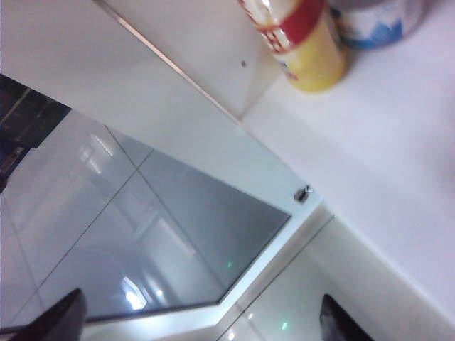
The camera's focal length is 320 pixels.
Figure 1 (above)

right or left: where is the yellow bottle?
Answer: Right.
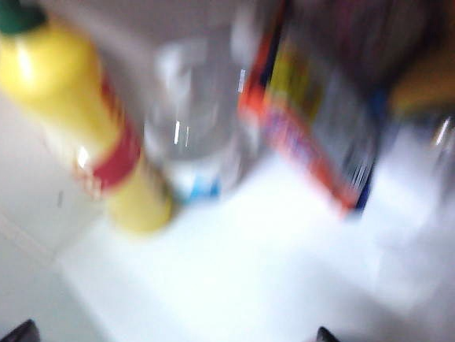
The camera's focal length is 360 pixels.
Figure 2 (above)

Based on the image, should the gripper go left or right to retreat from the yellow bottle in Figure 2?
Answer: Right.
